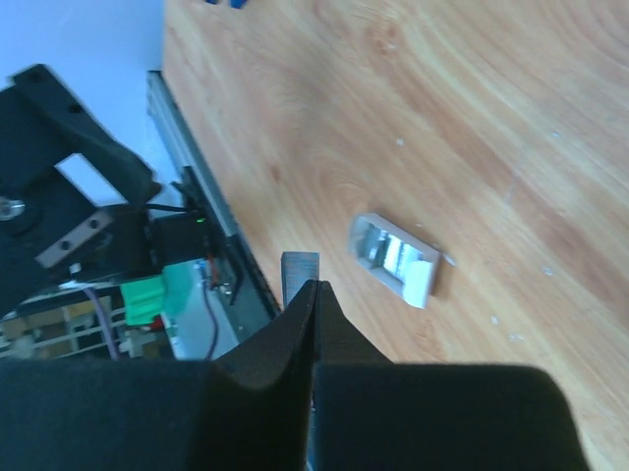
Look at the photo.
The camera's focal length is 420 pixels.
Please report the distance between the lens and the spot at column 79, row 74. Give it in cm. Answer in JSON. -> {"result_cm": 64.6}
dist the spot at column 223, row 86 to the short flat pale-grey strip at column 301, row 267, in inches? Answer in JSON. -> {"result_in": 13.8}
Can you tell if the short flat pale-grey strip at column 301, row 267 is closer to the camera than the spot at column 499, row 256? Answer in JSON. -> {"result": true}
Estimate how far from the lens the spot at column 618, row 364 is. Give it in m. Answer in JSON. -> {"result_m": 0.156}
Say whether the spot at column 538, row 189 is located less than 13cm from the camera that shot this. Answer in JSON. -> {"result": false}
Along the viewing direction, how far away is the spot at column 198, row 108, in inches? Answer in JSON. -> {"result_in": 20.6}
